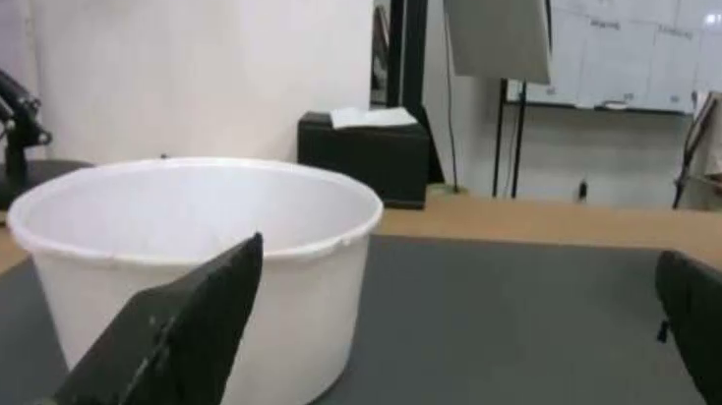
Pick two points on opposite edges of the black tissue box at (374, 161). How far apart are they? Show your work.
Physical size ≈ 19.7 cm
Edge pixels: (298, 153), (428, 168)
Size in pixels = √((428 - 298)² + (168 - 153)²) = 131 px
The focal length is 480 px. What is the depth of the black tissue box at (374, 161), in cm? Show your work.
Distance = focal length × physical size / size in pixels = 480 × 19.7 / 131 = 72.2 cm
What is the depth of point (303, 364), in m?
0.296
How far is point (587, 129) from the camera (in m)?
3.114
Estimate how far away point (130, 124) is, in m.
0.792
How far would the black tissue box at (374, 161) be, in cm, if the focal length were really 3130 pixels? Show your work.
Distance = focal length × physical size / size in pixels = 3130 × 19.7 / 131 = 470.7 cm
